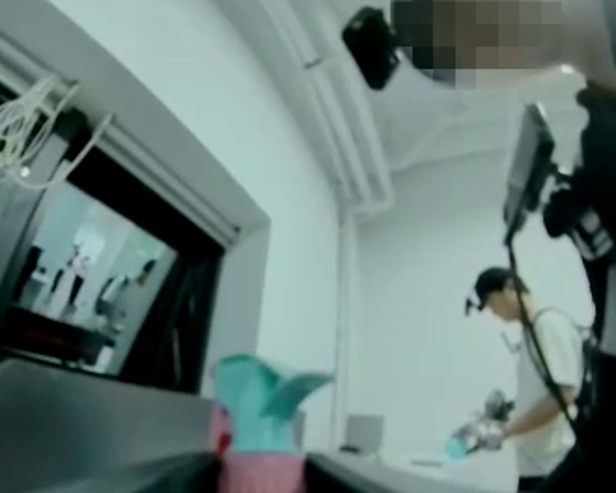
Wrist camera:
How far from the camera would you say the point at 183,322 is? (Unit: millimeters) I'd estimate 1058mm.
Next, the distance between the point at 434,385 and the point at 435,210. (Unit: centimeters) About 152cm.
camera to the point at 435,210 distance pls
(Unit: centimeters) That's 257cm.
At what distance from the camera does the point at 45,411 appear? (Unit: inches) Estimated at 8in.
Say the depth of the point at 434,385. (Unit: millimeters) Its depth is about 1812mm.
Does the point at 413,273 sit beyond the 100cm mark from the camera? Yes.
